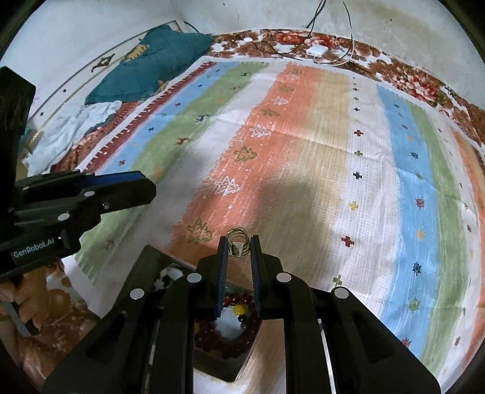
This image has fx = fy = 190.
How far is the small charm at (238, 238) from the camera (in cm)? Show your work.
True size ≈ 2.0 cm
Opposite edges: (237, 227), (241, 257)
Size in pixels = √((241 − 237)² + (257 − 227)²) = 30 px
Depth = focal length × true size ÷ size in pixels = 190 × 2.0 ÷ 30 = 12.7 cm
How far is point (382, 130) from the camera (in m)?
0.31
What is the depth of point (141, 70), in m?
0.52
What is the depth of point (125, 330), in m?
0.04
